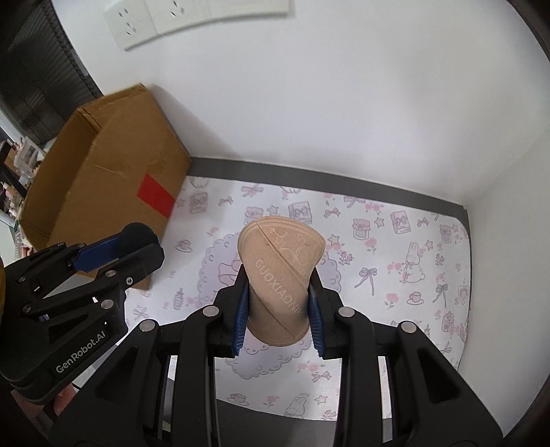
[request] Say which is more distant from the camera: the point at x=222, y=167 or the point at x=251, y=255.
[reply] The point at x=222, y=167
[request] Which of the point at x=163, y=96 and the point at x=161, y=166 is the camera farther from?
[reply] The point at x=161, y=166
[request] Less than 33 inches between the lens and the point at x=157, y=230?
[reply] Yes
[request] Where along the depth axis is the point at x=130, y=264, counting from the camera?
[reply] About 4.2 inches
[request] What's the distance to the point at x=110, y=270 from the camera position?
[reply] About 3.6 inches
